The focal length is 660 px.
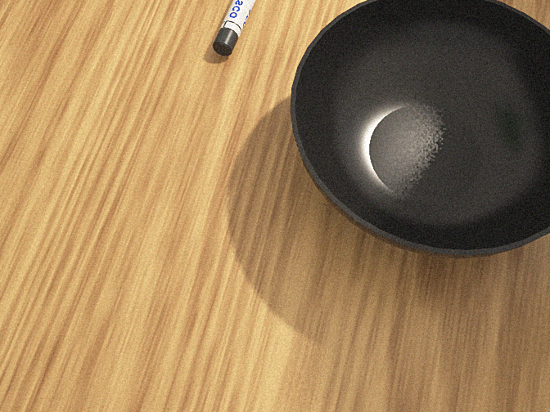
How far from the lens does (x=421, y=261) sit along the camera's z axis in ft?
1.410

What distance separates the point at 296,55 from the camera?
0.494 metres

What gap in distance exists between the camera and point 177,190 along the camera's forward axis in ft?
1.465

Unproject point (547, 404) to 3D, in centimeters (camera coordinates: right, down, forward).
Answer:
(16.0, 11.6, 39.5)

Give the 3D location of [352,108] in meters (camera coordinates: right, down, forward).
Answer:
(0.054, -0.068, 0.465)

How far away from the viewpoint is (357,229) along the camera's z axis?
0.438m

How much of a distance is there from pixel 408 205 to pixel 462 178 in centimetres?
4.3

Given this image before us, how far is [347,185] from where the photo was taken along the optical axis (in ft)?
1.431

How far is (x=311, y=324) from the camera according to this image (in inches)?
16.18

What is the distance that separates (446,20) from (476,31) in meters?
0.022

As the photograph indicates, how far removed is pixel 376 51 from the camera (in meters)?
0.467

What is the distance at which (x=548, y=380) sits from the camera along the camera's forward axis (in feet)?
1.315

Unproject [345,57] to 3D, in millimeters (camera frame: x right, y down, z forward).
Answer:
(48, -102, 457)

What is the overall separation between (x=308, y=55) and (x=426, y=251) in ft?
0.476

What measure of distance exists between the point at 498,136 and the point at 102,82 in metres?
0.283

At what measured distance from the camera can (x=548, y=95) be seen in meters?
0.445

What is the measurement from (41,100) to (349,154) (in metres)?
0.224
